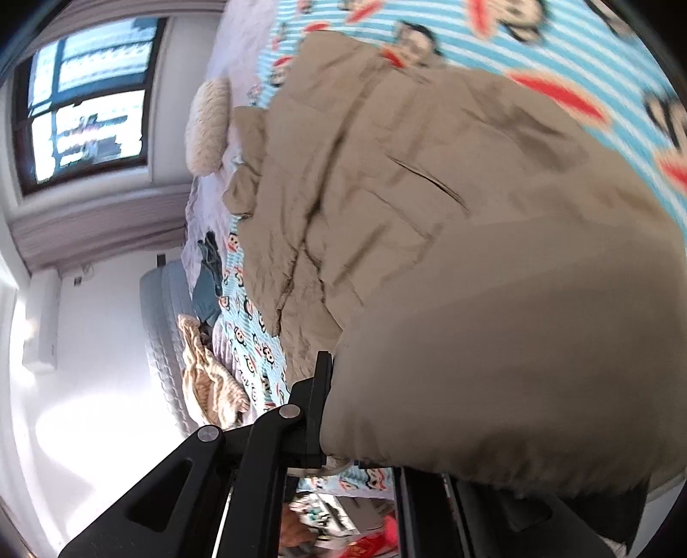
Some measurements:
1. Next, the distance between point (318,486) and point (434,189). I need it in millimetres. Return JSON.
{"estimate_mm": 767}
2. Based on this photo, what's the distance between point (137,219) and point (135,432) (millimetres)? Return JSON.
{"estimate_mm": 1599}
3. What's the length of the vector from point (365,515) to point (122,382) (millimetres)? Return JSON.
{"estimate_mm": 1722}
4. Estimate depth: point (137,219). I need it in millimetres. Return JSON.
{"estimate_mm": 1630}
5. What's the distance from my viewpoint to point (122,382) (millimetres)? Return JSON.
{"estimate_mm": 1315}
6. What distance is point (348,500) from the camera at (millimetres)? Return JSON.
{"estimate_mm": 916}
